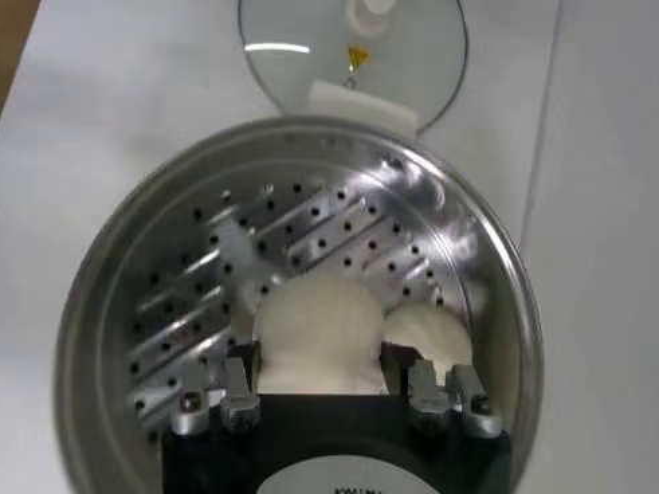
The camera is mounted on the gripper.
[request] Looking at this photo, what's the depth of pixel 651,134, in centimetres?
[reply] 62.9 cm
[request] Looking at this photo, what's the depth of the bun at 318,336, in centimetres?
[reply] 22.9 cm
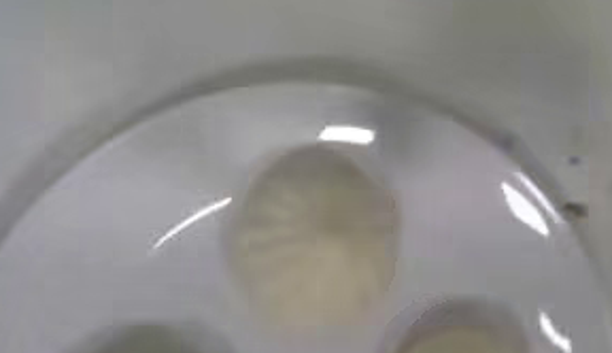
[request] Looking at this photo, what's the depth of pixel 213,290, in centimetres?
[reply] 34.2 cm
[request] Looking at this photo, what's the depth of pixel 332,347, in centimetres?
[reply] 34.7 cm
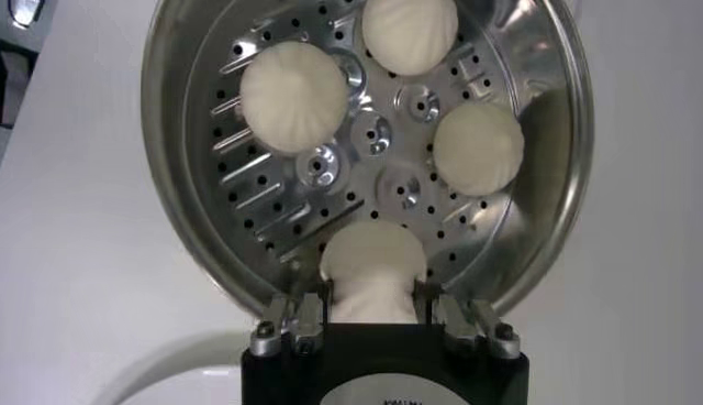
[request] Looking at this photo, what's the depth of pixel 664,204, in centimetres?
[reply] 54.3 cm
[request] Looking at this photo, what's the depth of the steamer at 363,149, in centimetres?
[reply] 29.2 cm
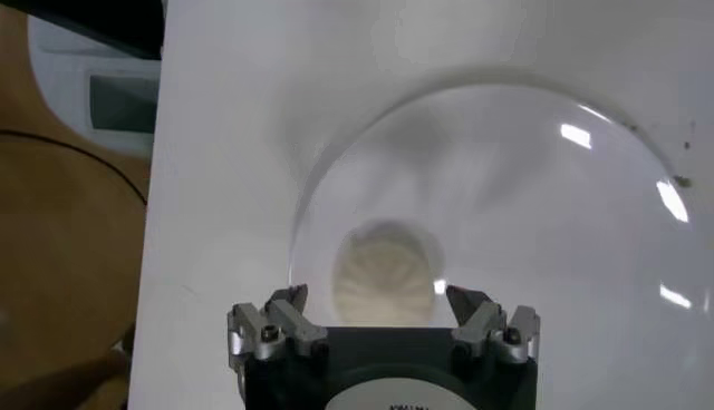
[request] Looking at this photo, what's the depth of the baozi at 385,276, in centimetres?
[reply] 26.6 cm
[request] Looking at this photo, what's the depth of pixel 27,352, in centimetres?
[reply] 106.8 cm
